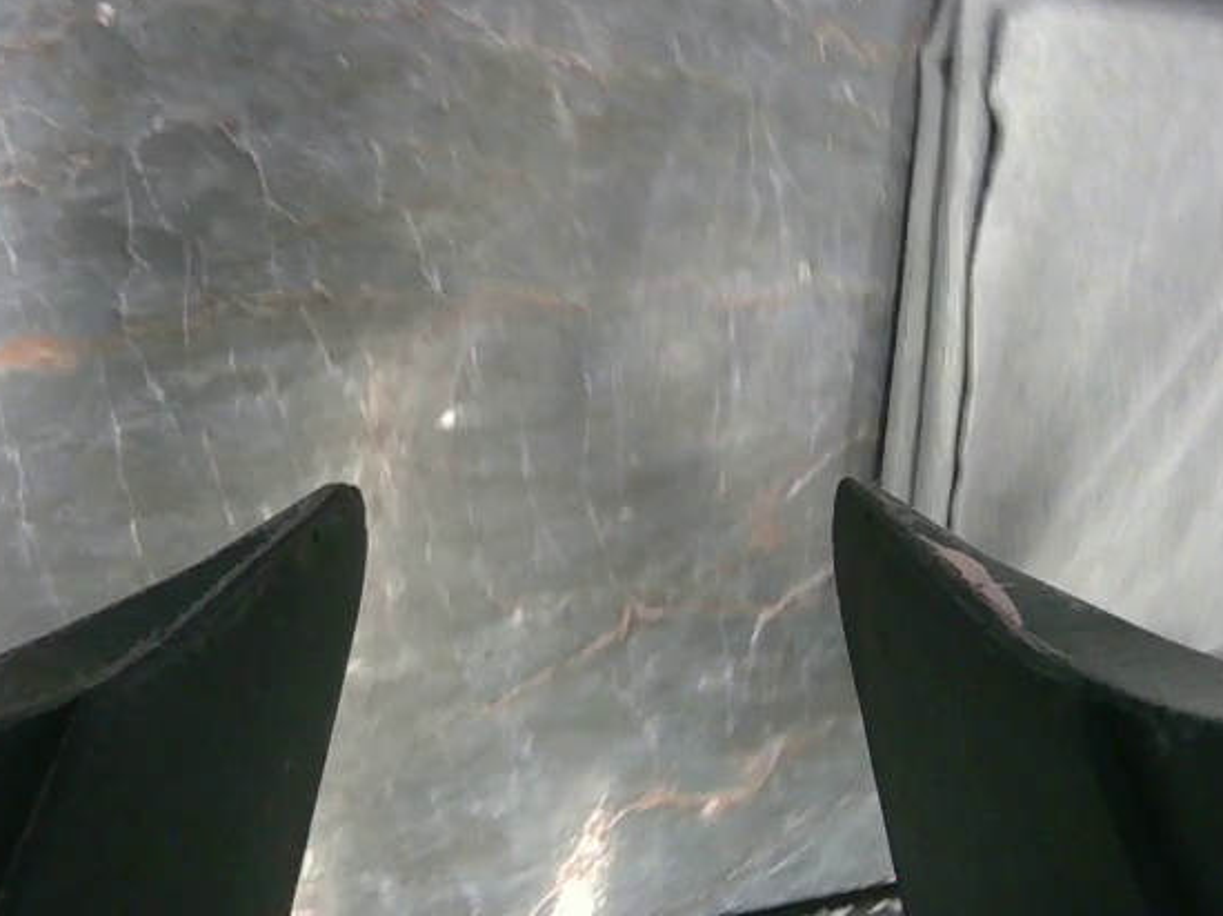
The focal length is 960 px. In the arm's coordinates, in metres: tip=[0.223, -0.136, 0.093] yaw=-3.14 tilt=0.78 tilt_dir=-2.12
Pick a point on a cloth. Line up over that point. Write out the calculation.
Cloth: pixel (1164, 154)
Going straight down, the gripper lands at: (429, 389)
Offset right in the picture ≈ 0.255 m
Offset up in the picture ≈ 0.052 m
Picture right, in the arm's axes = (cos(yaw), sin(yaw)) = (cos(-3.14), sin(-3.14)) = (-1.000, -0.002)
Picture up, in the arm's axes = (-sin(yaw), cos(yaw)) = (0.002, -1.000)
Move = offset right * picture right + offset up * picture up = 0.255 * (-1.000, -0.002) + 0.052 * (0.002, -1.000) = (-0.255, -0.053) m
New position = tip + move = (0.223, -0.136) + (-0.255, -0.053) = (-0.032, -0.189) m
Distance to move = sqrt((-0.255)^2 + (-0.053)^2) = 0.260 m
Already lined up (within 0.02 m)? 0.260 >= 0.02, so no
